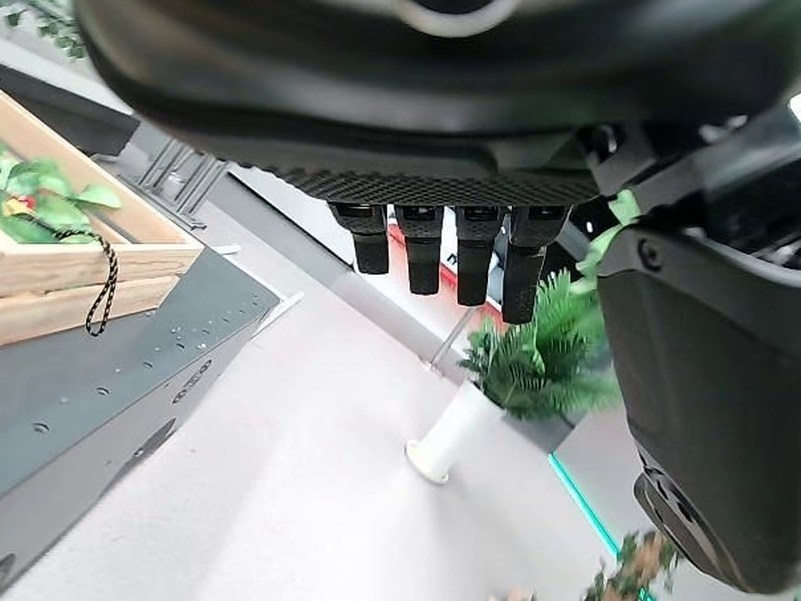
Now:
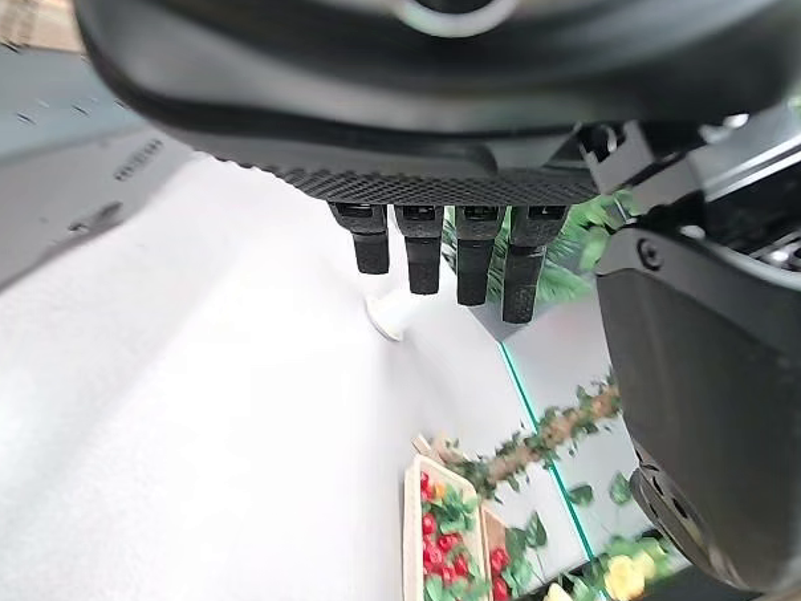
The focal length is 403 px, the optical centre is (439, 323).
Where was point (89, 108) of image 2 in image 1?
[152, 363]
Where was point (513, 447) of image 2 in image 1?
[599, 594]
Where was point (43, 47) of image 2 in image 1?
[111, 321]
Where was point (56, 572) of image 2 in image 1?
out of view
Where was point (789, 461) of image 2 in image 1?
on the gripper
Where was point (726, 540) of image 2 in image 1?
on the gripper
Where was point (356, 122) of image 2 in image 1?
on the gripper
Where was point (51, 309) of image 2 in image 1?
[111, 542]
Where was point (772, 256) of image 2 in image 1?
on the gripper
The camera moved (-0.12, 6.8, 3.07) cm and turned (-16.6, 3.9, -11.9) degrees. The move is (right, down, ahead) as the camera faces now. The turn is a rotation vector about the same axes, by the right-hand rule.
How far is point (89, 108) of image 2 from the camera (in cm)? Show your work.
Match in image 1: (152, 363)
Lens distortion: small
With the camera's turn undone = (152, 363) rotated by (16.6, -3.9, 11.9) degrees = (107, 175)
Disparity in y = 175 − 108 = 67 px
Pixels from centre = 175 − 323 = -148 px
Depth = (focal length × move down − pixels from centre × move ahead) / disparity = (403 × 6.8 − (-148) × 3.07) / 67 = (2740.4 − (-454.36)) / 67 = 3194.76 / 67 = 47.7 cm
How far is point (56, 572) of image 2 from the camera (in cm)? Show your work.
Match in image 1: out of view, so can't triangulate
Depth by eye ≈ 51.5 cm
